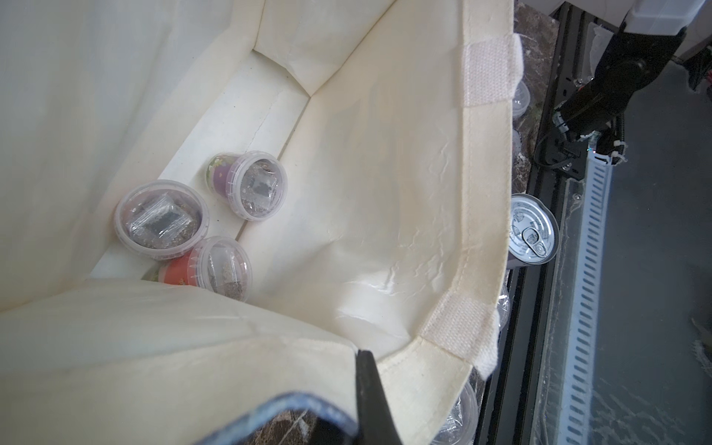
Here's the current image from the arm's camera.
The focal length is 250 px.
Measured from the camera, is point (611, 329) farther than point (318, 204)? (Y/N) Y
Give me the range from the camera to point (275, 197). (in meters) 0.286
Depth reading at point (591, 309) (meters)? 0.339
What's the distance to point (645, 22) from the camera position (meters)? 0.283
Please determine how far apart point (645, 22) and point (611, 329) are. (in meters) 0.353
Give me the range from the camera to point (519, 395). (in meters) 0.297
Point (591, 309) to point (231, 92), how far (meters)? 0.552
